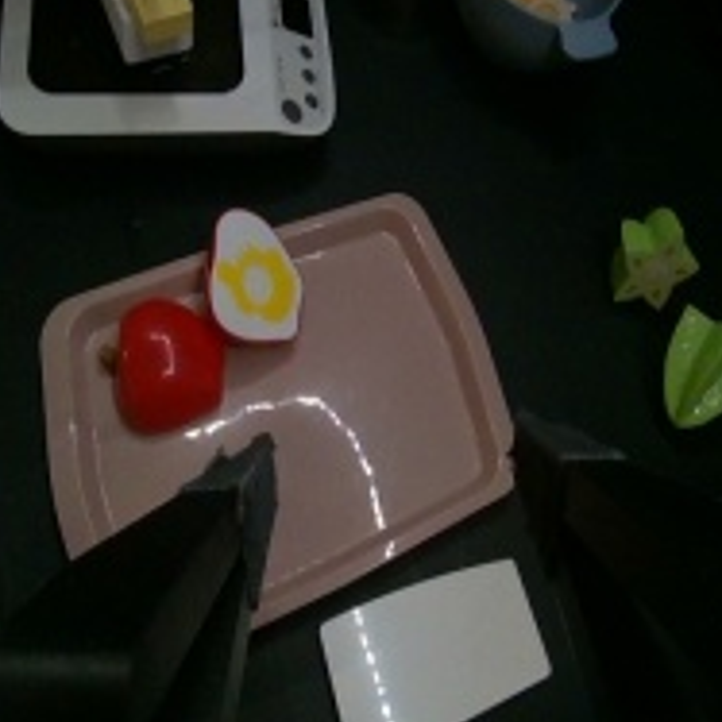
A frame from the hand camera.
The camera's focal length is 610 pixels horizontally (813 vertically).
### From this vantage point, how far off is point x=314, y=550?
Approximately 29 cm

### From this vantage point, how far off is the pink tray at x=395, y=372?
Approximately 33 cm

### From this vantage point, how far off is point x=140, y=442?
Approximately 29 cm

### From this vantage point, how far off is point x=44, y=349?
Approximately 29 cm

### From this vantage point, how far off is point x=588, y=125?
Approximately 44 cm

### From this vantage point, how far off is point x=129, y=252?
Approximately 33 cm

